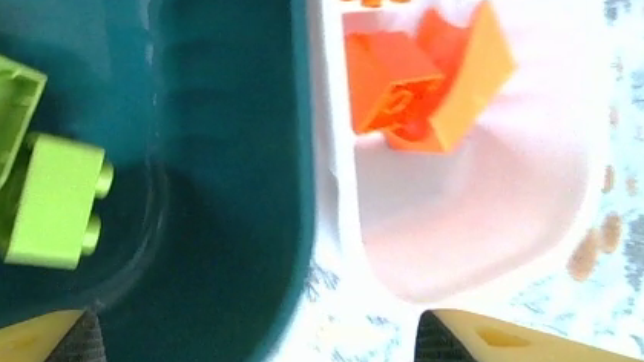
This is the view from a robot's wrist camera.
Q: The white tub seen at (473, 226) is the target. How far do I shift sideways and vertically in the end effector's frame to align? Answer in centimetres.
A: right: 10 cm; down: 9 cm
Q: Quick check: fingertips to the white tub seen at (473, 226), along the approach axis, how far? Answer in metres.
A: 0.15 m
